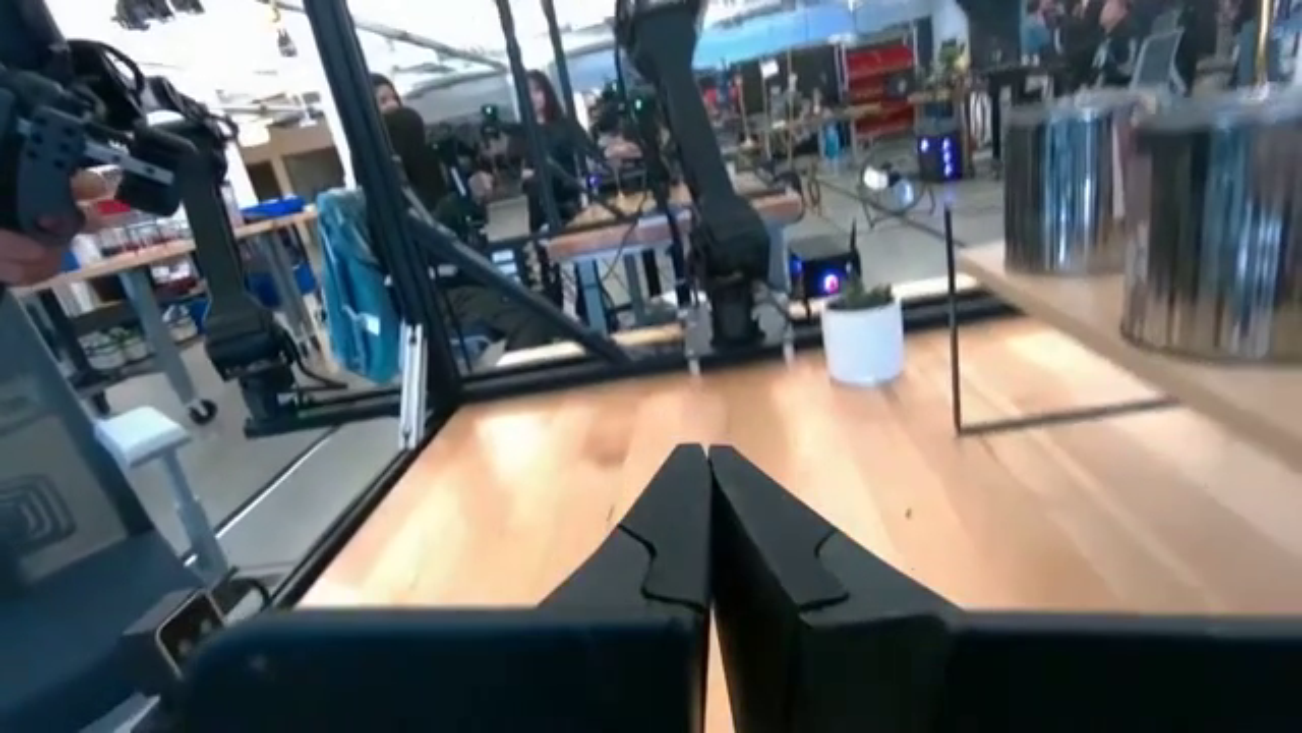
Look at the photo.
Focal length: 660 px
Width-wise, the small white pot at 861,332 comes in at 7.3 centimeters.
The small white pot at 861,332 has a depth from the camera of 61.8 centimeters.
